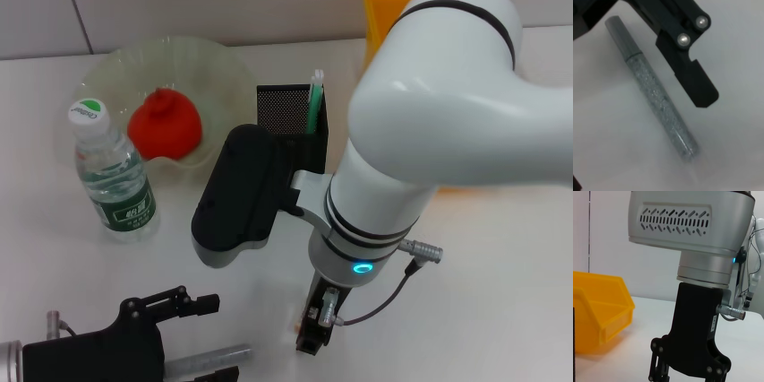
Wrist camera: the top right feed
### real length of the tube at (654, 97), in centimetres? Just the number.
11.3

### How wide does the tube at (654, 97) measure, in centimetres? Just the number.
1.4

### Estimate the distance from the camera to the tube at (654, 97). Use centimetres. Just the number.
19.1

